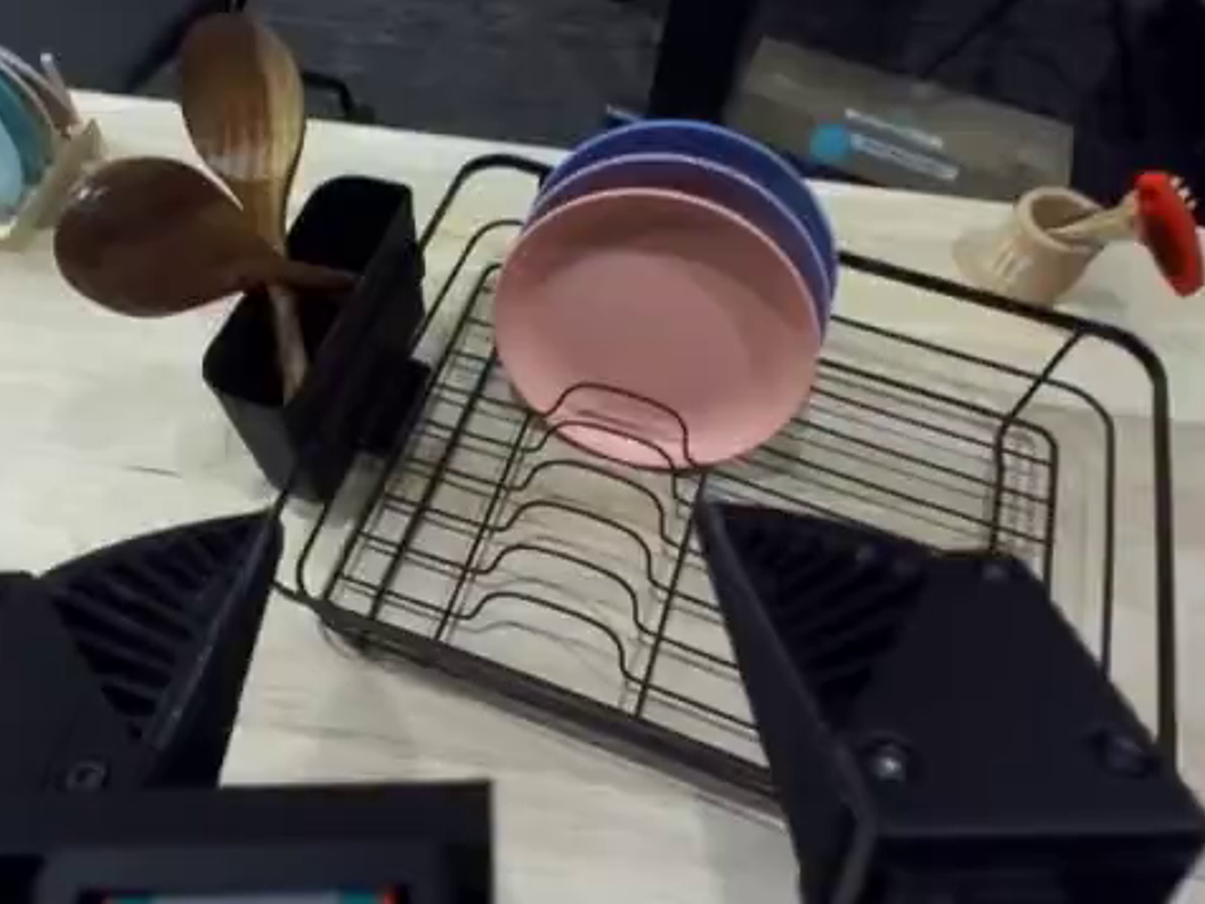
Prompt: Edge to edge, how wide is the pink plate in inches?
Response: Maybe 7 inches.

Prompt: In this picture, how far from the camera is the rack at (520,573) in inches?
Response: Around 20 inches.

